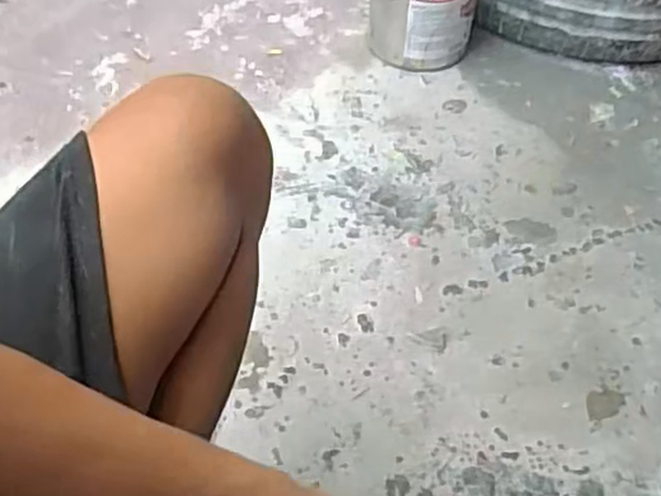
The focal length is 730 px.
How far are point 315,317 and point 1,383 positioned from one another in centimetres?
53.8

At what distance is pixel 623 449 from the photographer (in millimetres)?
784

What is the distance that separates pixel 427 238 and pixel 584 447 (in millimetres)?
315

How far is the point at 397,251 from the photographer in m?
0.937

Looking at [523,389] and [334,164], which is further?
[334,164]

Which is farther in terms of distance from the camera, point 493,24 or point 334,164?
point 493,24

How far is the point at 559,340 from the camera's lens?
86.0 centimetres

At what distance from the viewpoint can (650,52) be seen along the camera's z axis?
1156 millimetres

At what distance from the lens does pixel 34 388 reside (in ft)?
1.170

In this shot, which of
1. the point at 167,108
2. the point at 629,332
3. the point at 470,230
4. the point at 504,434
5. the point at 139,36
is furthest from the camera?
the point at 139,36

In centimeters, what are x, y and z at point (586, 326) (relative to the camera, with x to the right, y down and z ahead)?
(30.3, 9.2, 87.2)

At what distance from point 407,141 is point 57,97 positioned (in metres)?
0.536

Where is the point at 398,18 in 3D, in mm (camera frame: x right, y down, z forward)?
(102, -343, 1093)

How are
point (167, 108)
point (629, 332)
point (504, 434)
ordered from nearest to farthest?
1. point (167, 108)
2. point (504, 434)
3. point (629, 332)

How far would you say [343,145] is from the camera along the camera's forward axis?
104.9 cm

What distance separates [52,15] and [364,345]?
79.8cm

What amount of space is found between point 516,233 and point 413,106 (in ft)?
0.874

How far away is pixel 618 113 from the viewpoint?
1.114 metres

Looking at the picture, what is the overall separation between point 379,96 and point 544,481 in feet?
2.012

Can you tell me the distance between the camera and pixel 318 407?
0.800 m

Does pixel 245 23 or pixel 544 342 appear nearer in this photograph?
pixel 544 342

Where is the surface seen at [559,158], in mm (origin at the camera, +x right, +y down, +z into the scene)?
(330, -129, 1055)

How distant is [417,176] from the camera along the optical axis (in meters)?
1.012
